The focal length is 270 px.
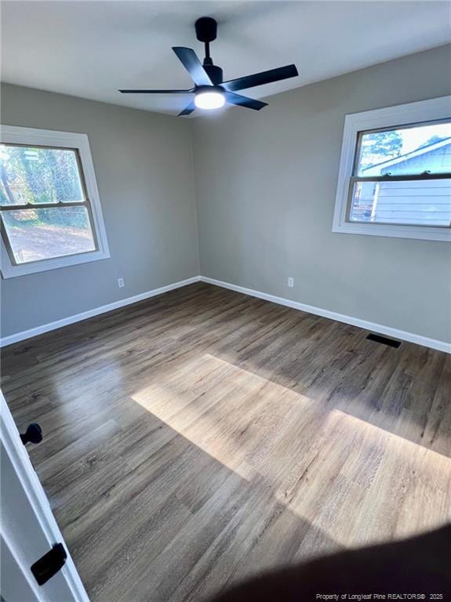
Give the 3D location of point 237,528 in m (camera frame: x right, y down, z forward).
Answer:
(0.06, 1.11, 1.33)

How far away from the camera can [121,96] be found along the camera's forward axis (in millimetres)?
3004

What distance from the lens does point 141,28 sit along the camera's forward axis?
5.92 feet

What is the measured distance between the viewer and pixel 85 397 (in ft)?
7.32

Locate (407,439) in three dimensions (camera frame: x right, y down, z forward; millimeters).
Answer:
(1180, 897, 1769)

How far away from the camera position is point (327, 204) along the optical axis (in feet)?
10.0

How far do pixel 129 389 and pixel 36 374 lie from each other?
98 centimetres

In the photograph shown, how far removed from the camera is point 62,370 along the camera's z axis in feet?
8.46

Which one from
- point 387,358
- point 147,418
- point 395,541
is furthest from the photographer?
point 387,358

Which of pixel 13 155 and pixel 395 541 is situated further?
pixel 13 155

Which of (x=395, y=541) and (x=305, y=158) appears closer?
(x=395, y=541)

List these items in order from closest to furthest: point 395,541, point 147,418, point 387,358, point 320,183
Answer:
1. point 395,541
2. point 147,418
3. point 387,358
4. point 320,183

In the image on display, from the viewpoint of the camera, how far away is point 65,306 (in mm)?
3381

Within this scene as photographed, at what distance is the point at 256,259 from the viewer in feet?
12.9

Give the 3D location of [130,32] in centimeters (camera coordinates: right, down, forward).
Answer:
(-64, -181, 184)

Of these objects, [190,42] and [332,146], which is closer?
[190,42]

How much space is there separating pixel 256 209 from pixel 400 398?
270cm

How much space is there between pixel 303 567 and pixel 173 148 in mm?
4506

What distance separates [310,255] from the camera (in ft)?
11.0

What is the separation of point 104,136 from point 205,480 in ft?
12.2

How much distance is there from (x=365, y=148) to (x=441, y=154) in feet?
2.14

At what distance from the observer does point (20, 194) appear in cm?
280

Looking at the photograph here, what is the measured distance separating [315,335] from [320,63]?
2.53m
